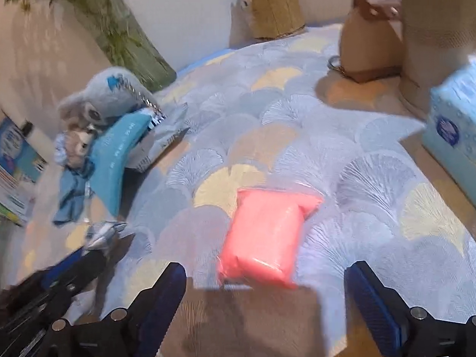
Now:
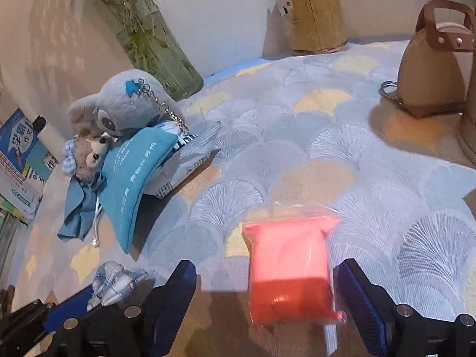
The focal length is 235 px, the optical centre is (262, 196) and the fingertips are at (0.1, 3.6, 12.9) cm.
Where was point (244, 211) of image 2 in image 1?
[208, 171]
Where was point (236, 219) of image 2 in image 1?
[202, 178]
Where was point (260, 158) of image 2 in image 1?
[222, 130]
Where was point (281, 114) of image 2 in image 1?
[241, 93]
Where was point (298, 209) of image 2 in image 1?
[251, 164]
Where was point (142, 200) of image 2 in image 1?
[125, 172]
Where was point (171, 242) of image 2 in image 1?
[151, 205]
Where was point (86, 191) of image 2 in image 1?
[77, 178]
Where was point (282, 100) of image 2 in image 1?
[242, 82]
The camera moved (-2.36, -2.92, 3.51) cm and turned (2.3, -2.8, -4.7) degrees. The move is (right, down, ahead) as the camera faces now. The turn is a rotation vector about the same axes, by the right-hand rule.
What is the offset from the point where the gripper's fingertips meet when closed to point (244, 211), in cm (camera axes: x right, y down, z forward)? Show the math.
In image 1: (208, 171)
Lens distortion: small
Corrected for the turn = (208, 171) rotated by (-2.3, 2.8, 4.7) degrees = (222, 177)
Shift in y = 177 - 211 = -34 px
Pixels from centre = 177 - 196 = -19 px
Depth = (focal length * move down - pixels from centre * move ahead) / shift = (235 * (-2.92) - (-19) * 3.51) / (-34) = (-686.2 - (-66.69)) / (-34) = -619.51 / (-34) = 18.2 cm
Right of the camera = (x - centre x) * depth / focal length = (244 - 262) * 18.2 / 235 = -1.4 cm
Down from the camera = (y - centre y) * depth / focal length = (211 - 196) * 18.2 / 235 = 1.2 cm
Offset = (right, down, depth) - fingertips = (-1.4, 1.2, 18.2) - (0.1, 3.6, 12.9) = (-1.5, -2.4, 5.3) cm
Would the fingertips close on that exact spot? no
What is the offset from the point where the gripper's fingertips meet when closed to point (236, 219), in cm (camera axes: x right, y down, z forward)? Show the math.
In image 1: (202, 178)
Lens distortion: small
Corrected for the turn = (202, 178) rotated by (-2.3, 2.8, 4.7) degrees = (215, 183)
Shift in y = 183 - 219 = -36 px
Pixels from centre = 183 - 196 = -13 px
Depth = (focal length * move down - pixels from centre * move ahead) / shift = (235 * (-2.92) - (-13) * 3.51) / (-36) = (-686.2 - (-45.63)) / (-36) = -640.57 / (-36) = 17.8 cm
Right of the camera = (x - centre x) * depth / focal length = (236 - 262) * 17.8 / 235 = -2.0 cm
Down from the camera = (y - centre y) * depth / focal length = (219 - 196) * 17.8 / 235 = 1.7 cm
Offset = (right, down, depth) - fingertips = (-2.0, 1.7, 17.8) - (0.1, 3.6, 12.9) = (-2.1, -1.9, 4.9) cm
Would the fingertips close on that exact spot? no
